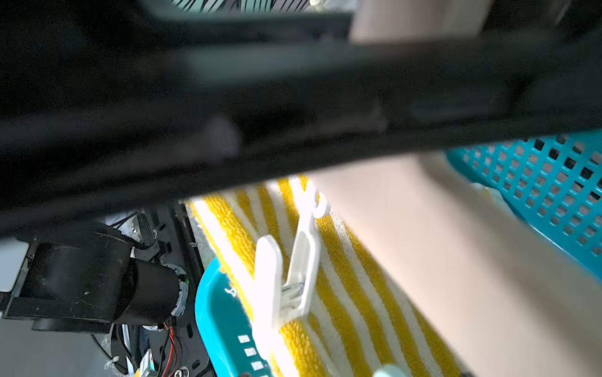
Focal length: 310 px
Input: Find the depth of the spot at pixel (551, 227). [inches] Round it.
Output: 8 inches or so.
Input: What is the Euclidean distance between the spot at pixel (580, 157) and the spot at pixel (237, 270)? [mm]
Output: Around 202 millimeters.
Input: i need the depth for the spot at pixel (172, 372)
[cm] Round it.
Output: Close to 34 centimeters.
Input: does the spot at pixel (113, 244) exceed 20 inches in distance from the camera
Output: no
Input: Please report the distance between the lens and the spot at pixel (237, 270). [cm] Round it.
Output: Looks like 13 centimeters.
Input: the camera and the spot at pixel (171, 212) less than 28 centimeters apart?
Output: no
